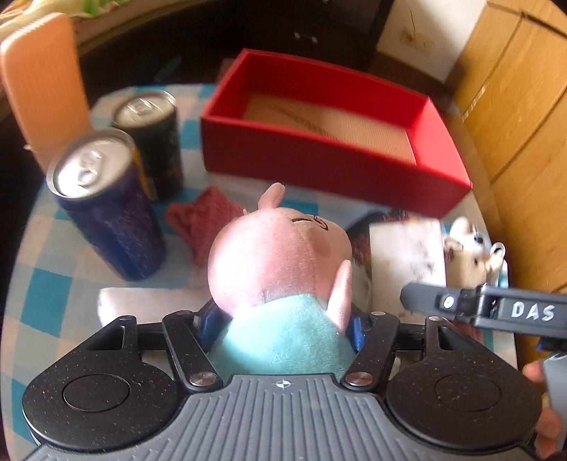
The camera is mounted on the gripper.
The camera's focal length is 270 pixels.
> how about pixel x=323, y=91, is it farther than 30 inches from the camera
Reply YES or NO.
NO.
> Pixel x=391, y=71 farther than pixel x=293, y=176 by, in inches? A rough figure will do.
33 inches.
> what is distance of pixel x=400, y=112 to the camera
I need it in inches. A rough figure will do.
13 inches.
